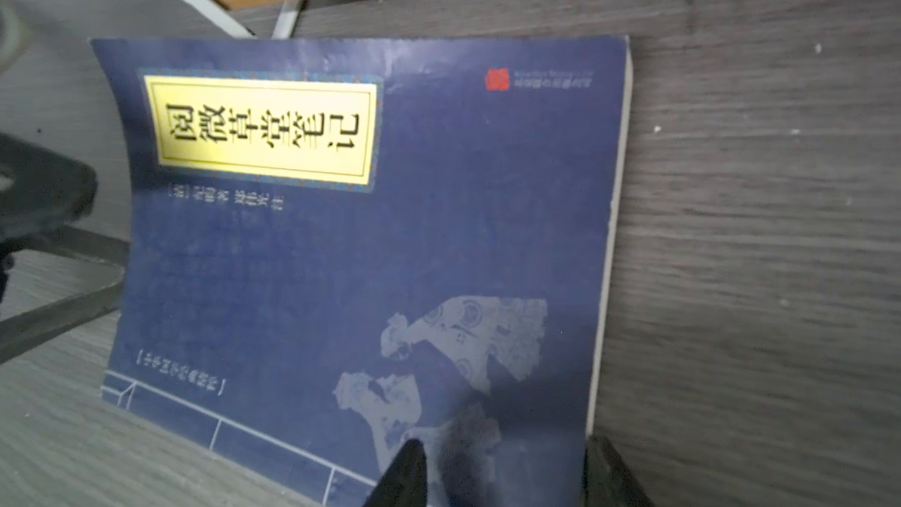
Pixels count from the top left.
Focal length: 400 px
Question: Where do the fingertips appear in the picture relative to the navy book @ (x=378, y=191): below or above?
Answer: The fingertips appear below the navy book @ (x=378, y=191) in the picture.

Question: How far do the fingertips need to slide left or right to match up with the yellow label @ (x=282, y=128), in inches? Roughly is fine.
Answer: 3 in left, approximately.

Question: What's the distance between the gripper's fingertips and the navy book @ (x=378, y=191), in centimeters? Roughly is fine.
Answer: The gap is 8 cm.

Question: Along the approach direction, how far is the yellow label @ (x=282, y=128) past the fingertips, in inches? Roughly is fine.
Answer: 3 in or so.

